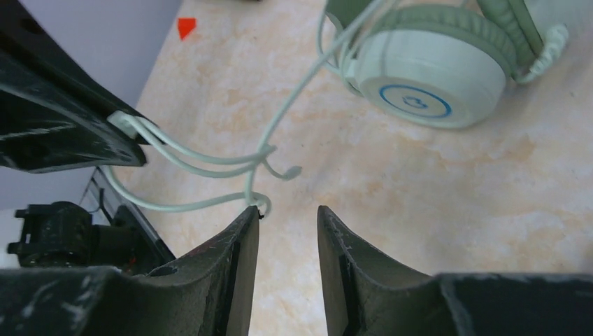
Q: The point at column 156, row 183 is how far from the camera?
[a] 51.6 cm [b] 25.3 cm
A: a
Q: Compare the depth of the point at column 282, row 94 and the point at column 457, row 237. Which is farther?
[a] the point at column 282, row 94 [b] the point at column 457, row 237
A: a
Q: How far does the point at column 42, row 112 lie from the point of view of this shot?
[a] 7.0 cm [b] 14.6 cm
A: b
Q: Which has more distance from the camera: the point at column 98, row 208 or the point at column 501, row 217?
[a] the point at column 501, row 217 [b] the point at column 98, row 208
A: b
